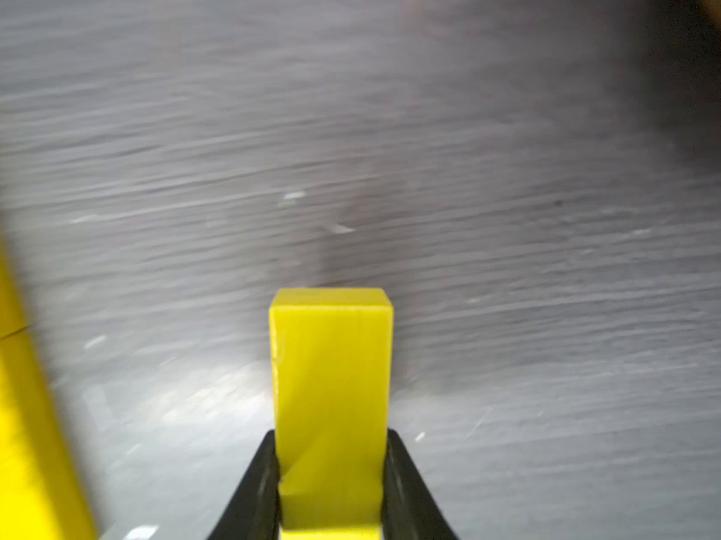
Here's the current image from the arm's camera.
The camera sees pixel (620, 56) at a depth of 94 millimetres.
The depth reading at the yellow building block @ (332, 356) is 71 millimetres.
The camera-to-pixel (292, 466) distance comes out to 75 millimetres.
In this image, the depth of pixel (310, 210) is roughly 97 millimetres.
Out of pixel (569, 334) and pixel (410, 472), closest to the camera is pixel (410, 472).
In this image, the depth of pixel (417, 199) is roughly 98 millimetres.
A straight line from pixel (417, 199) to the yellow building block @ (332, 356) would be 54 millimetres long.
